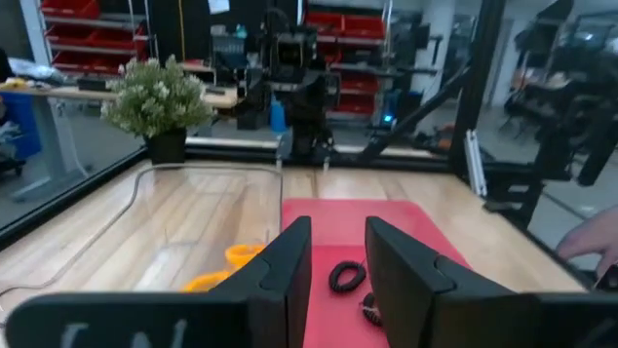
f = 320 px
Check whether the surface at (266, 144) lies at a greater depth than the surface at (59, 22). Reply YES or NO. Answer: NO
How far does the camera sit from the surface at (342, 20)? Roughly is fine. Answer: ~374 cm
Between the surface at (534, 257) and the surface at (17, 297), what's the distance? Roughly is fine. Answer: ~63 cm
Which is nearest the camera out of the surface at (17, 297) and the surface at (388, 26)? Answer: the surface at (17, 297)
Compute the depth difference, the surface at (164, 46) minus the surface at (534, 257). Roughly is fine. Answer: ~381 cm
